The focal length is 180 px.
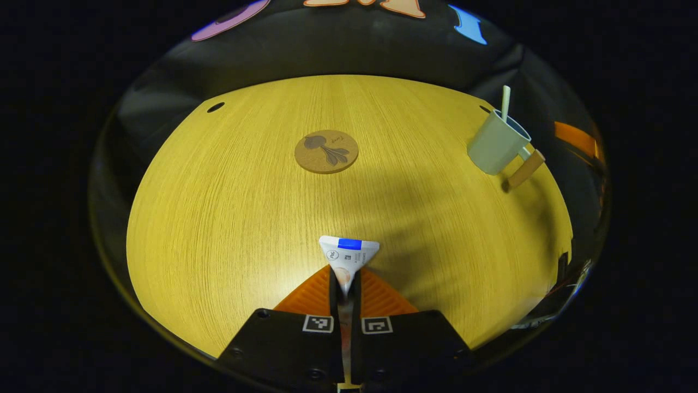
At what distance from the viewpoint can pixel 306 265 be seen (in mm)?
151

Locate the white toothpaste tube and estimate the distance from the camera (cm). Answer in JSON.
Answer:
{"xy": [349, 254], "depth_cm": 12.7}

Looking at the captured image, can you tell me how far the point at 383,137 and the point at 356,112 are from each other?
93mm

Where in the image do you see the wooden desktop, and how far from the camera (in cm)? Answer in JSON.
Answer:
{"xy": [229, 207], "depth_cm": 17.4}

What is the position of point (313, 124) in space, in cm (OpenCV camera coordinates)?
(-5.8, -14.1, 26.0)

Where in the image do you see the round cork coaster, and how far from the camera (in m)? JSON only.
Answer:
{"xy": [326, 152], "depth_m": 0.221}

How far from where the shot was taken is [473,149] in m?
0.226

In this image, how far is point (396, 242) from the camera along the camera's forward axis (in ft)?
0.548

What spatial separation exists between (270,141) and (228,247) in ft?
0.592

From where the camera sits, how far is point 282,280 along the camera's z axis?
0.141 metres

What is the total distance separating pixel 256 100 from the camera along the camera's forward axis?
31.9 centimetres

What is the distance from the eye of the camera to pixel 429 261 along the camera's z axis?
0.512 feet

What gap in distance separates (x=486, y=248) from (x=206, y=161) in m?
0.433

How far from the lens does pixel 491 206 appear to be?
195mm

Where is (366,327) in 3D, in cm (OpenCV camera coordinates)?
(0.8, 6.8, 6.1)

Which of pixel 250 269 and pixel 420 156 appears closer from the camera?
pixel 250 269

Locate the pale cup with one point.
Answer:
(493,143)

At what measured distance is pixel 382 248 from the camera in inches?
6.43

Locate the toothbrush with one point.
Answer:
[505, 102]

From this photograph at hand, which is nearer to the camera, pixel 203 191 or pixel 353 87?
pixel 203 191

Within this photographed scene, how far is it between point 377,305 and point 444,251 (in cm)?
11.4

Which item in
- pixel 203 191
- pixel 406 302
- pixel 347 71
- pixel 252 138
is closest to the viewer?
pixel 406 302
